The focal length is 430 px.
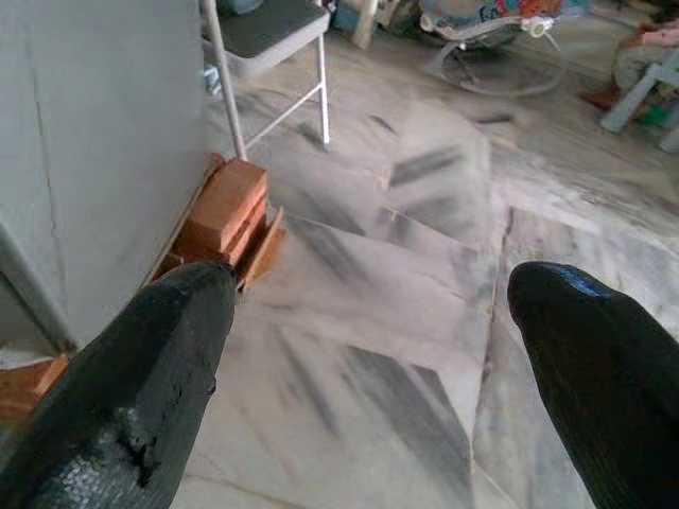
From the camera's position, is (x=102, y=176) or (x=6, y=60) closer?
(x=6, y=60)

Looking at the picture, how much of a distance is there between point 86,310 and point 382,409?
560 millimetres

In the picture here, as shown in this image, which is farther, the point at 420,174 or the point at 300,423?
the point at 420,174

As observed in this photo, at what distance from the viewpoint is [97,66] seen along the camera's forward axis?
427 mm

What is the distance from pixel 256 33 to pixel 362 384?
0.74 metres

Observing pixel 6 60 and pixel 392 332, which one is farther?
pixel 392 332

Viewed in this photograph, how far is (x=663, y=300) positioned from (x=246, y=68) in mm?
1235

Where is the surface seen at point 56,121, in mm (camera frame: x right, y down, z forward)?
(-258, -116, 388)

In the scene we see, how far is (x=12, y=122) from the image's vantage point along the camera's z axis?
0.34 metres

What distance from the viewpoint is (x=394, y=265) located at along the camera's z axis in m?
1.06

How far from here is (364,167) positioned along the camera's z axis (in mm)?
1285

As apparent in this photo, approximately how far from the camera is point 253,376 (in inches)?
32.73

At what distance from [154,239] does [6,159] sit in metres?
0.33

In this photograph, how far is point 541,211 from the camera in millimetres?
1325

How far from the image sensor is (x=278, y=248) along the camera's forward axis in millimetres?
1027

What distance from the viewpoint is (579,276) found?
0.09 metres

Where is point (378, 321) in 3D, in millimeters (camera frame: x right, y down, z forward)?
(84, 162, 957)
